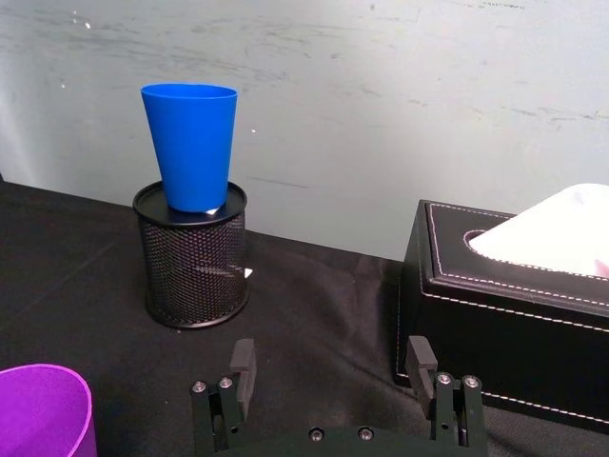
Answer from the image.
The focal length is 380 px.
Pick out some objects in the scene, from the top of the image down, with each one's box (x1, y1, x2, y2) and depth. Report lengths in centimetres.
- blue cup: [141, 83, 237, 212]; 23.3 cm
- black mesh pen holder: [133, 182, 248, 328]; 26.8 cm
- white tissue: [470, 184, 609, 277]; 24.8 cm
- black tissue box: [396, 201, 609, 433]; 22.5 cm
- purple cup: [0, 365, 97, 457]; 19.8 cm

